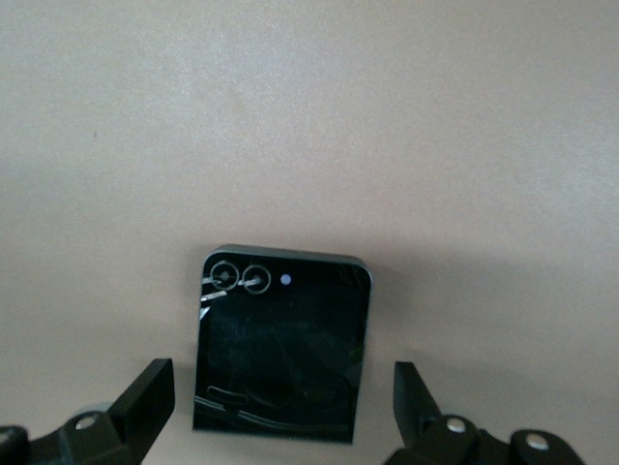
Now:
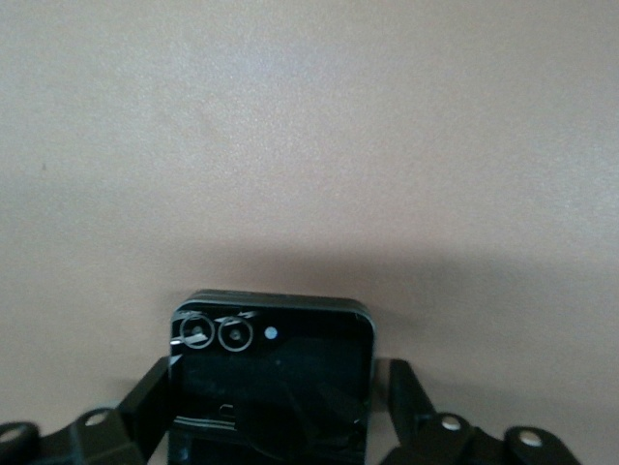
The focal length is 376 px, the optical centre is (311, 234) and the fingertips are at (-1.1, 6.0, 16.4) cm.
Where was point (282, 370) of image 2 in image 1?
[297, 311]
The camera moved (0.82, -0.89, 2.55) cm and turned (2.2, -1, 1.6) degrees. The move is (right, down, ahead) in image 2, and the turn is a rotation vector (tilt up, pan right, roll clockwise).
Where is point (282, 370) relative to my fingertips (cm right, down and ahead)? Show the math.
In image 1: (297, 311)
Lens distortion: small
Without the rotation = (297, 311) rotated by (-2.2, 1, -1.6) degrees = (306, 326)
Shift in y = 326 - 370 = -44 px
Pixels from centre = 326 - 234 = 92 px
Depth = (focal length · move down - pixels from centre · move ahead) / shift = (376 · (-0.89) - 92 · 2.55) / (-44) = (-334.64 - 234.6) / (-44) = -569.24 / (-44) = 12.9 cm
Right of the camera = (x - centre x) · depth / focal length = (282 - 311) · 12.9 / 376 = -1.0 cm
Down from the camera = (y - centre y) · depth / focal length = (370 - 234) · 12.9 / 376 = 4.7 cm
From the fingertips = (right, down, depth) - fingertips = (-1.0, 4.7, 12.9) - (-1.1, 6.0, 16.4) = (0.1, -1.3, -3.5) cm
Between the fingers? maybe
